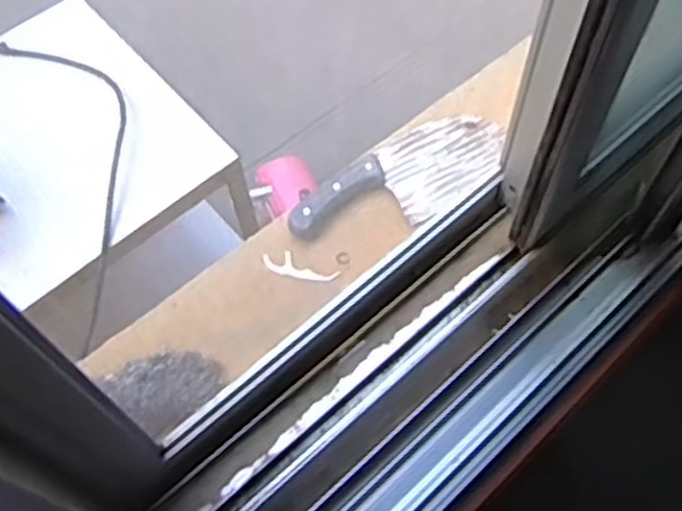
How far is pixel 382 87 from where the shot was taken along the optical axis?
1.876m

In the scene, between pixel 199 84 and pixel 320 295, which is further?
pixel 199 84

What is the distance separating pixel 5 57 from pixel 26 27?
0.059 meters

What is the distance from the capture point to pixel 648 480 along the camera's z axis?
5.191 ft

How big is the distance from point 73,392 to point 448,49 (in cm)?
162.9

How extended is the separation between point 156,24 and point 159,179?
45.43 inches

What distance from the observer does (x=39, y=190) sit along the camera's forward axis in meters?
1.175

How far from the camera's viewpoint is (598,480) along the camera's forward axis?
61.74 inches

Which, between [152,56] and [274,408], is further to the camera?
[152,56]

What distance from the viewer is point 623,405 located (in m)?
1.649

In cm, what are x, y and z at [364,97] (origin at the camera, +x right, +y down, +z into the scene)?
(5.9, -39.1, 187.2)

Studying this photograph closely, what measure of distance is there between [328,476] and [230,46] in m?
1.596

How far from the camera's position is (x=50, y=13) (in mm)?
1130

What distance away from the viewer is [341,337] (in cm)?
67.9

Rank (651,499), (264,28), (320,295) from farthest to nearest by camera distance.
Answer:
(264,28)
(651,499)
(320,295)

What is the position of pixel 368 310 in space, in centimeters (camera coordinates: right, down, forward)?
(2.5, 4.8, 69.0)

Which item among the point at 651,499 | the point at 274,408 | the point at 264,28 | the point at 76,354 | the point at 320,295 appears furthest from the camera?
the point at 264,28

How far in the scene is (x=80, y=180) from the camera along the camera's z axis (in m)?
1.189

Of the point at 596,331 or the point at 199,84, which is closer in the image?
the point at 596,331

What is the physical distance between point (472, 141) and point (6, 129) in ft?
2.343

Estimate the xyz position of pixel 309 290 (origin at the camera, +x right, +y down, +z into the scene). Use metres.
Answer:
(-0.028, 0.032, 0.719)

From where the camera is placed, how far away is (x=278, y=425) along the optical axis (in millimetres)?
638

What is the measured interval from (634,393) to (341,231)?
1.166m
